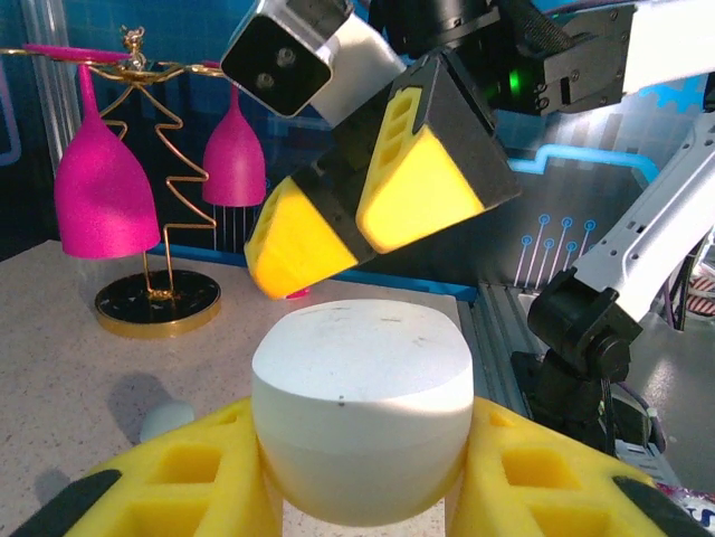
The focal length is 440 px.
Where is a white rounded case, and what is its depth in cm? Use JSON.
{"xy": [360, 392], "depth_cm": 6.7}
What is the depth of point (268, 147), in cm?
70.9
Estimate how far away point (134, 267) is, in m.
0.685
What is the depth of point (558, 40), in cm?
24.1
